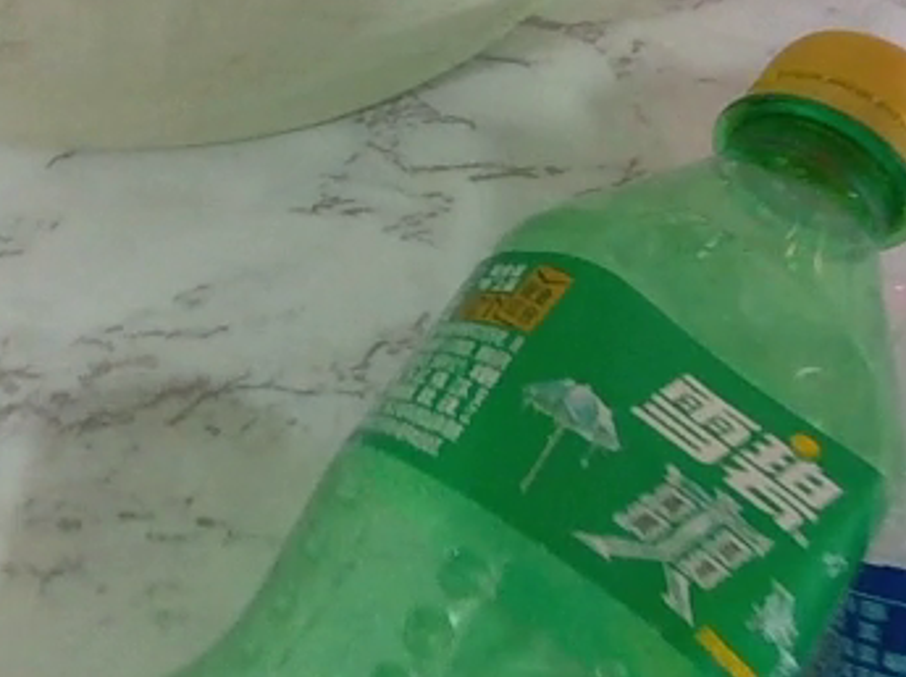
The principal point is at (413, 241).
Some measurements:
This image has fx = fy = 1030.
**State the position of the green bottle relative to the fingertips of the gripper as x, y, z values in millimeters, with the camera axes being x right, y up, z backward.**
[13, -6, -7]

